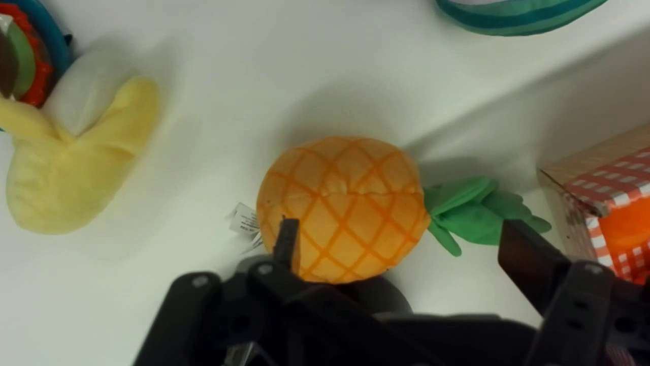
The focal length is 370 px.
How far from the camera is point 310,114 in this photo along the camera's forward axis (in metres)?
0.256

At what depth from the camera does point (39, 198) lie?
22.1cm

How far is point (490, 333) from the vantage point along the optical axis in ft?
0.297

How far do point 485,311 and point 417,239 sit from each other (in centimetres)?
13.1

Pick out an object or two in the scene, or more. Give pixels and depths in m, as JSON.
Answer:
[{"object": "pineapple plush", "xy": [340, 208], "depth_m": 0.193}]

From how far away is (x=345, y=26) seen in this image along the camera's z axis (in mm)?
238

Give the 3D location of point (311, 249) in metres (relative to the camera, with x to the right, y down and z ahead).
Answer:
(-0.008, 0.035, 0.198)

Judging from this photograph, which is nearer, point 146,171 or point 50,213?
point 50,213

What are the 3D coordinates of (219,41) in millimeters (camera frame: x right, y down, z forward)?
(-70, -93, 245)

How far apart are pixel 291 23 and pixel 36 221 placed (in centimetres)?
20.1

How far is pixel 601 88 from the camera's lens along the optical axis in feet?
0.792

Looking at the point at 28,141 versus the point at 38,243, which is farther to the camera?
the point at 38,243

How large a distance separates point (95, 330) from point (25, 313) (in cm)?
6.1

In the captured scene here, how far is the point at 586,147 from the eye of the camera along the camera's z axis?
0.253 meters

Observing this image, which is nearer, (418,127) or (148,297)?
(418,127)

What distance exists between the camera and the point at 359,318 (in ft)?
0.287

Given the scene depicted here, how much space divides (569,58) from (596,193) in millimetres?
112

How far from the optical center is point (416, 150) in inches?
10.24
